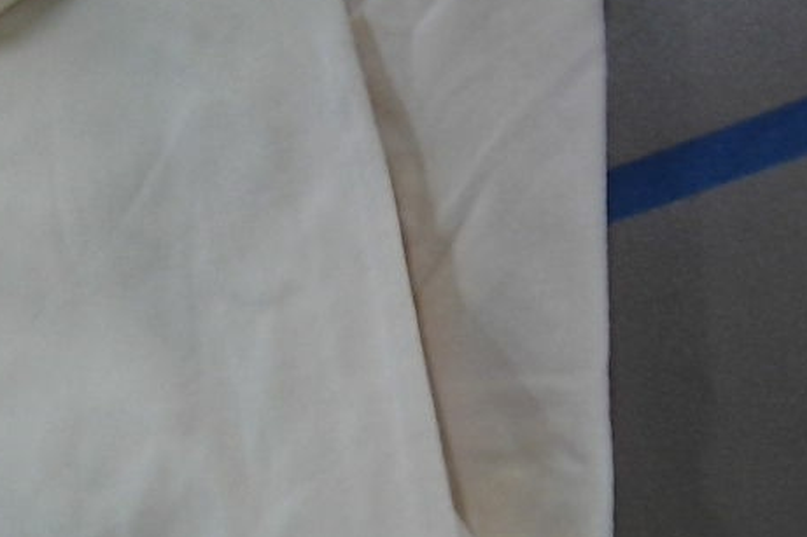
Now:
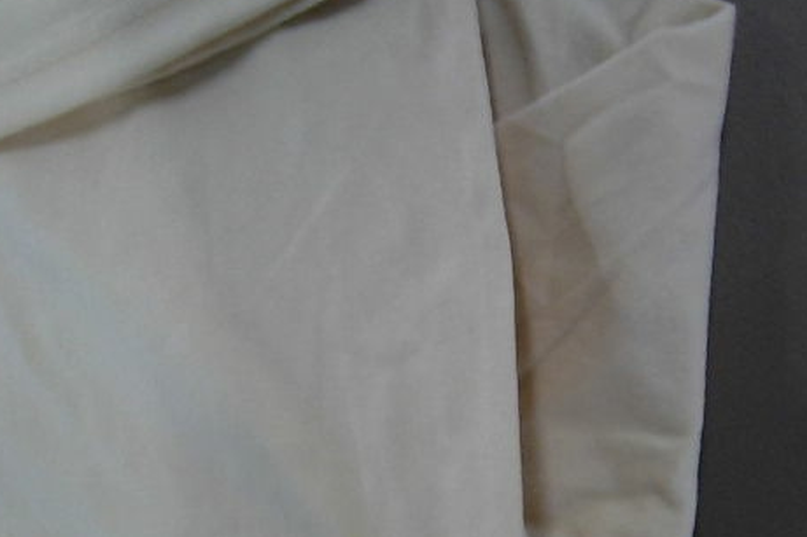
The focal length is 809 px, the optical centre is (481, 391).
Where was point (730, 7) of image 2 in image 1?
out of view
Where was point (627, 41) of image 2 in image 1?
out of view
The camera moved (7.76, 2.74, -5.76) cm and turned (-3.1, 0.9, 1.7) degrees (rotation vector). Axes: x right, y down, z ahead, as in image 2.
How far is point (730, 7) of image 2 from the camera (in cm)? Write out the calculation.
Match in image 1: out of view, so can't triangulate
Depth by eye ≈ 18.2 cm
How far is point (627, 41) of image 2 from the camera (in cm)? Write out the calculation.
Match in image 1: out of view, so can't triangulate
Depth by eye ≈ 18.8 cm
